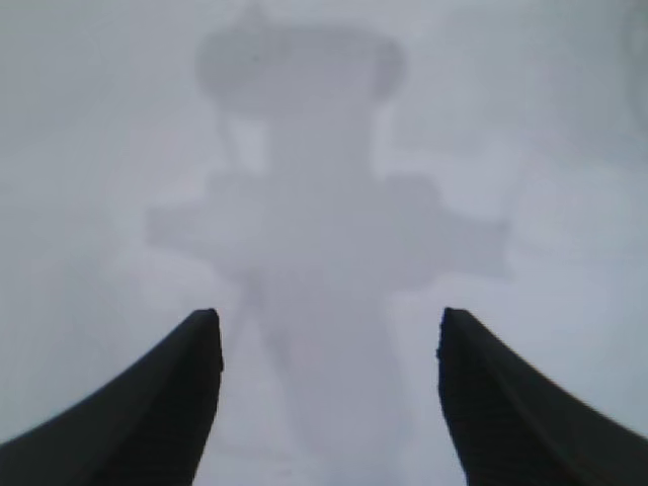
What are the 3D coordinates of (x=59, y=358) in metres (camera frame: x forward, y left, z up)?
(0.295, 0.152, -0.072)

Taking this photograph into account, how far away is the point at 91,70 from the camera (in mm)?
249

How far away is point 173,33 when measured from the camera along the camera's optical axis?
0.241 metres

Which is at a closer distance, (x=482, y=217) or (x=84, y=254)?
(x=482, y=217)

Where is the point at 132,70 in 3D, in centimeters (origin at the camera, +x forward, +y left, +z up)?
(24.7, 9.3, 7.5)

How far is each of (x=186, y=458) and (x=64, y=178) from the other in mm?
209

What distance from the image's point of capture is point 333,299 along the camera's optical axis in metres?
0.268

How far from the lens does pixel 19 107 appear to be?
10.16 inches

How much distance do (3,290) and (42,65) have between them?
0.123 meters

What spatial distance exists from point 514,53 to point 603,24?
3.7cm

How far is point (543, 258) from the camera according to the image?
0.251 metres

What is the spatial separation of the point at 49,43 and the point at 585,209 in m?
0.262

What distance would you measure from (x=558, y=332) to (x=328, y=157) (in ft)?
0.468

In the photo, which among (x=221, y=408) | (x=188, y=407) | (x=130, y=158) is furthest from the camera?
(x=221, y=408)

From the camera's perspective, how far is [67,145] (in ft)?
0.855

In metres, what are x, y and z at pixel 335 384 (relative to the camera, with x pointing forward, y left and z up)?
(0.281, -0.003, -0.083)

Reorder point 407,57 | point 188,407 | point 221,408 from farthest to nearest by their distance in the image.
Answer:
point 221,408
point 407,57
point 188,407

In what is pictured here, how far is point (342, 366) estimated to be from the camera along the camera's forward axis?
10.94 inches

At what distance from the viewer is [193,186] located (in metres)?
0.260

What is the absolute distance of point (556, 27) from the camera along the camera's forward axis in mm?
224

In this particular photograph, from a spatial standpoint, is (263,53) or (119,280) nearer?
(263,53)

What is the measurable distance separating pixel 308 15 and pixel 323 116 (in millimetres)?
44

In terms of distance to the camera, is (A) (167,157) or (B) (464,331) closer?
(B) (464,331)
